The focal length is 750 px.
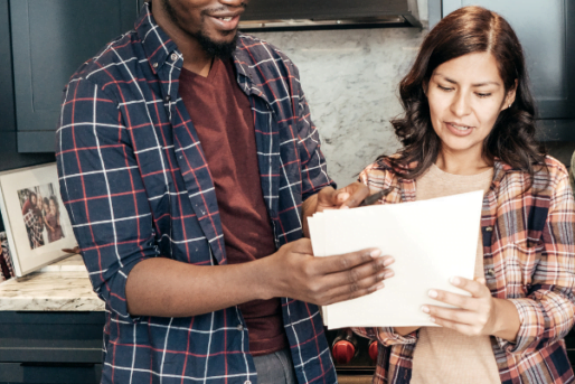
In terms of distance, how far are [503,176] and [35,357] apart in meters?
1.63

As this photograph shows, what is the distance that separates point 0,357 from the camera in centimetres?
245

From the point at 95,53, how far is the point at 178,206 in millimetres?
1552

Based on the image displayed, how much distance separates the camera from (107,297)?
47.6 inches

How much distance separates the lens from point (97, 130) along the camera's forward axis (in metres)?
1.21

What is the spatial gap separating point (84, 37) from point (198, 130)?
1.48m

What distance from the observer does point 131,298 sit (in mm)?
1193

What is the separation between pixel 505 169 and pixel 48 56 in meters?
1.80

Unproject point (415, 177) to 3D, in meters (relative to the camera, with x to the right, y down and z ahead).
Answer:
(0.26, -0.03, 1.50)

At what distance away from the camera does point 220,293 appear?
1.13m

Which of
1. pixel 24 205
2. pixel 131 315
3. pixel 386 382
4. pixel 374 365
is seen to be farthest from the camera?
pixel 24 205

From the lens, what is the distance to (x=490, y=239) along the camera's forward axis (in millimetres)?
1403

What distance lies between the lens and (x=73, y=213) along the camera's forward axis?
3.98 feet

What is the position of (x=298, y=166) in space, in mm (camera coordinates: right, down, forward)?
(23, -49, 1456)

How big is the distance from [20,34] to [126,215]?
172cm

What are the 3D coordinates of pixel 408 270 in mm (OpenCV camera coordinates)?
(180, 116, 1101)

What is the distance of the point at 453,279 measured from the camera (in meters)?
1.10

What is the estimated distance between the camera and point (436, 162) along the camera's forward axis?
4.99 feet

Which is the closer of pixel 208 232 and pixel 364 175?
pixel 208 232

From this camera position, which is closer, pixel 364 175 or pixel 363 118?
pixel 364 175

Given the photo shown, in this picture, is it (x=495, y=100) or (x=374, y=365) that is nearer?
(x=495, y=100)

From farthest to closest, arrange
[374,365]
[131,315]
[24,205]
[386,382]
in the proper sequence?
[24,205] → [374,365] → [386,382] → [131,315]

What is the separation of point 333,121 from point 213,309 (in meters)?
1.73
